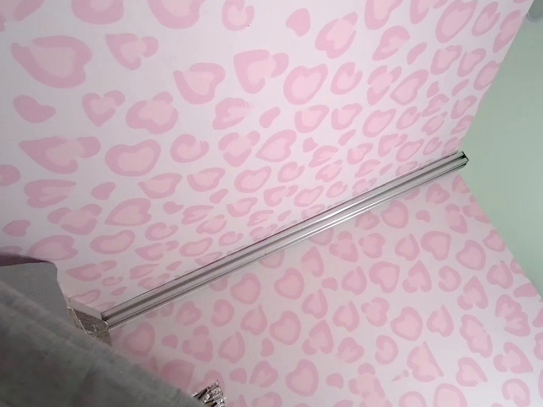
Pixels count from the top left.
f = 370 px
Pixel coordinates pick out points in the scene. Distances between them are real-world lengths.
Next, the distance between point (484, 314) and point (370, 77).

Around 22.9 inches.

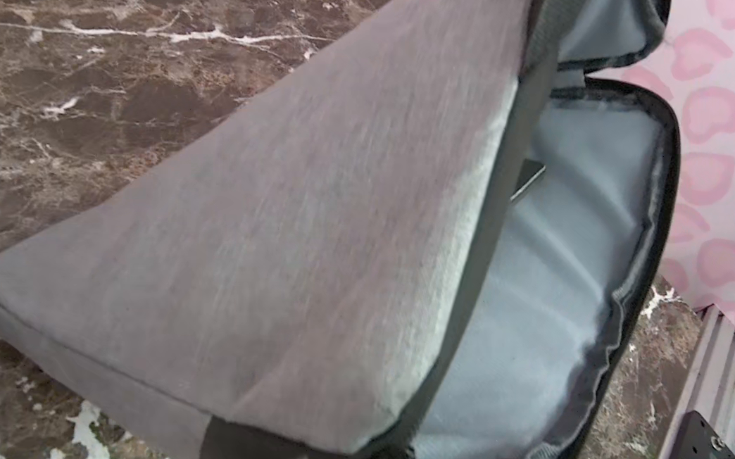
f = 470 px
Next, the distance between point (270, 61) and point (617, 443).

Around 19.8 inches.

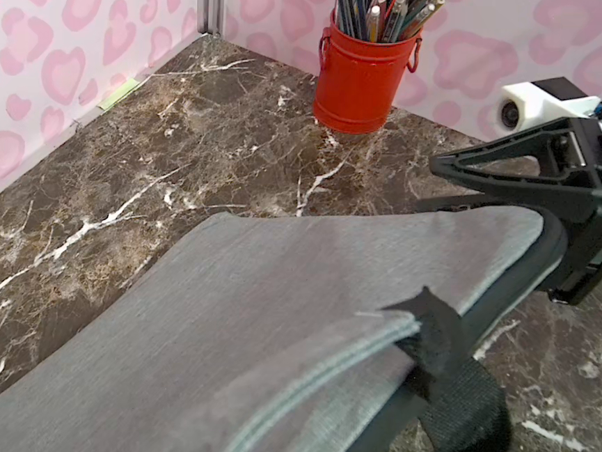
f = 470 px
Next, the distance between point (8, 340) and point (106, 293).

Around 4.0 inches.

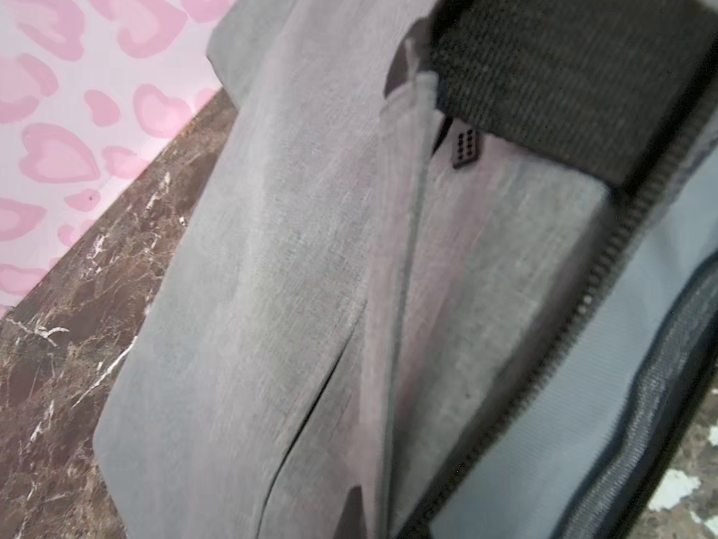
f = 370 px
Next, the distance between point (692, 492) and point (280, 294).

Around 7.5 inches.

